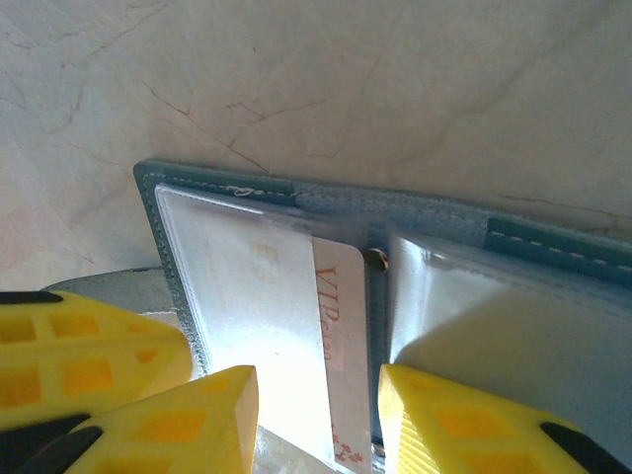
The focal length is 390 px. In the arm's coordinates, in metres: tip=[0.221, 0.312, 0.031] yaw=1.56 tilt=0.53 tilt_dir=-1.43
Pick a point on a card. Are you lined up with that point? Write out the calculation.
Card: at (331, 297)
Going straight down, the gripper lands at: (337, 356)
Error right in the image: about -0.002 m
Error up in the image: about 0.019 m
Image right, in the arm's axes = (cos(yaw), sin(yaw)) = (cos(1.56), sin(1.56)) = (0.011, 1.000)
Image up, in the arm's axes = (-sin(yaw), cos(yaw)) = (-1.000, 0.011)
Move = error right * image right + error up * image up = -0.002 * (0.011, 1.000) + 0.019 * (-1.000, 0.011) = (-0.019, -0.002) m
New position = tip + move = (0.221, 0.312) + (-0.019, -0.002) = (0.202, 0.310) m
Distance to move = sqrt((-0.019)^2 + (-0.002)^2) = 0.019 m
Lined up (within 0.02 m)? 0.019 < 0.02, so yes
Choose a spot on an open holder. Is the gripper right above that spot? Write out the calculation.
Open holder: at (425, 211)
Going straight down, the gripper lands at: (337, 356)
Error right in the image: about 0.016 m
Error up in the image: about 0.043 m
Image right, in the arm's axes = (cos(yaw), sin(yaw)) = (cos(1.56), sin(1.56)) = (0.011, 1.000)
Image up, in the arm's axes = (-sin(yaw), cos(yaw)) = (-1.000, 0.011)
Move = error right * image right + error up * image up = 0.016 * (0.011, 1.000) + 0.043 * (-1.000, 0.011) = (-0.043, 0.016) m
New position = tip + move = (0.221, 0.312) + (-0.043, 0.016) = (0.178, 0.328) m
Distance to move = sqrt((-0.043)^2 + 0.016^2) = 0.046 m
Lined up (within 0.02 m)? 0.046 >= 0.02, so no
